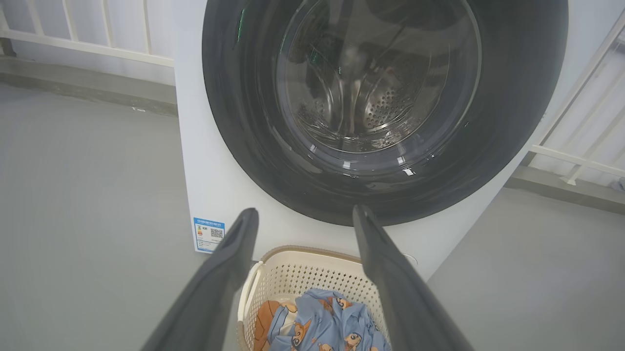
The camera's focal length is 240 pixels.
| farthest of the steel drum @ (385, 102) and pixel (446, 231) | Pixel (446, 231). |
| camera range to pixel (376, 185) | 16 inches. |
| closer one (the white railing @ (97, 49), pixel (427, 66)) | Pixel (427, 66). |
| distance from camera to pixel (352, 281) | 20 inches. |
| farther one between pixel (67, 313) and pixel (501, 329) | Pixel (501, 329). |
